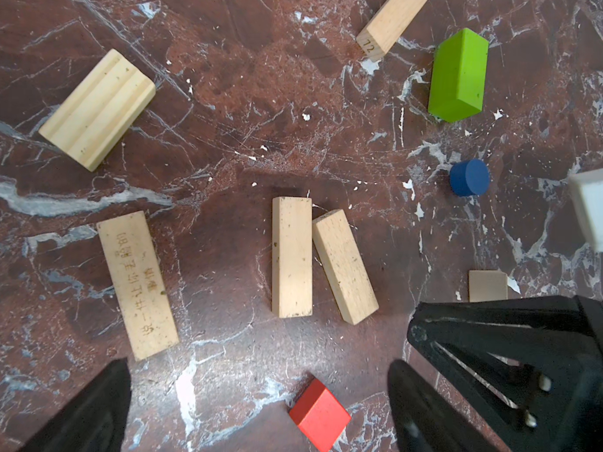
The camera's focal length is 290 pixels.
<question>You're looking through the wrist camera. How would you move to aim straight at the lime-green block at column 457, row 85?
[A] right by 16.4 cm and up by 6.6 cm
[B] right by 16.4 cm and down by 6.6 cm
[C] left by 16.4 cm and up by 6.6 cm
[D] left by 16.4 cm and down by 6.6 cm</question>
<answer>A</answer>
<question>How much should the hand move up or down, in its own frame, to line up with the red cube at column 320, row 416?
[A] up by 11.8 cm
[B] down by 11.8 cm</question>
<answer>B</answer>
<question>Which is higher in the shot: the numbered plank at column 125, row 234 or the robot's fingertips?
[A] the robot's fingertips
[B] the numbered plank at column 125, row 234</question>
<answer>B</answer>
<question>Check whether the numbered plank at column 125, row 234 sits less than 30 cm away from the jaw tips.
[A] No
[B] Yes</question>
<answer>B</answer>
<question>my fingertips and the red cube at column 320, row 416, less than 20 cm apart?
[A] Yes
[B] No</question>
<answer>A</answer>
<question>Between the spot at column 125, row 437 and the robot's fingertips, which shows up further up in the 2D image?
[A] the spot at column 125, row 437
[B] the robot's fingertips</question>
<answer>B</answer>
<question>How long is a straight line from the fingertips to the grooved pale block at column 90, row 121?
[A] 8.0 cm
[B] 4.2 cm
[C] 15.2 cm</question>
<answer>C</answer>
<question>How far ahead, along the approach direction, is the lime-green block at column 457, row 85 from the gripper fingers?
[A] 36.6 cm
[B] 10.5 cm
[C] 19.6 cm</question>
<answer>C</answer>
